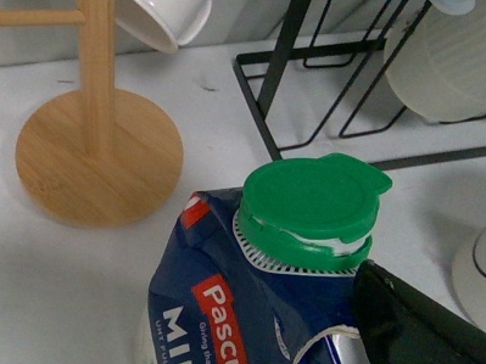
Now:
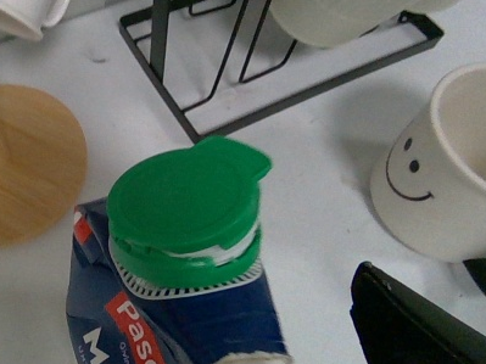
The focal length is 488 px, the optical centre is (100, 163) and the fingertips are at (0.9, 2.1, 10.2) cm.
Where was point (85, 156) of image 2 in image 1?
[180, 167]
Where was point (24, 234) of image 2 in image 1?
[112, 221]
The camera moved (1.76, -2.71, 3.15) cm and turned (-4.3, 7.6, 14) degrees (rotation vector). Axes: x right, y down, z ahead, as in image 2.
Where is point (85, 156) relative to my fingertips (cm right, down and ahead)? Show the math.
Match in image 1: (180, 167)
Lens distortion: small
Without the rotation = (180, 167) rotated by (4.3, -7.6, -14) degrees = (110, 119)
Disparity in y = 119 - 156 = -37 px
Pixels from centre = 119 - 163 = -44 px
Depth = (focal length * move down - pixels from centre * move ahead) / disparity = (488 * (-2.71) - (-44) * 3.15) / (-37) = (-1322.48 - (-138.6)) / (-37) = -1183.88 / (-37) = 32.0 cm
Right of the camera = (x - centre x) * depth / focal length = (85 - 100) * 32.0 / 488 = -1.0 cm
Down from the camera = (y - centre y) * depth / focal length = (156 - 163) * 32.0 / 488 = -0.5 cm
Offset = (right, down, depth) - fingertips = (-1.0, -0.5, 32.0) - (0.9, 2.1, 10.2) = (-1.9, -2.6, 21.8) cm
Would closing now pinch that exact spot? no
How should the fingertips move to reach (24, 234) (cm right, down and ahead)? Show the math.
Match in image 1: (112, 221)
Lens distortion: small
Without the rotation = (112, 221) rotated by (4.3, -7.6, -14) degrees = (57, 188)
Disparity in y = 188 - 234 = -46 px
Pixels from centre = 188 - 163 = 25 px
Depth = (focal length * move down - pixels from centre * move ahead) / disparity = (488 * (-2.71) - 25 * 3.15) / (-46) = (-1322.48 - 78.75) / (-46) = -1401.23 / (-46) = 30.5 cm
Right of the camera = (x - centre x) * depth / focal length = (24 - 100) * 30.5 / 488 = -4.8 cm
Down from the camera = (y - centre y) * depth / focal length = (234 - 163) * 30.5 / 488 = 4.4 cm
Offset = (right, down, depth) - fingertips = (-4.8, 4.4, 30.5) - (0.9, 2.1, 10.2) = (-5.7, 2.3, 20.3) cm
Would closing now pinch that exact spot? no
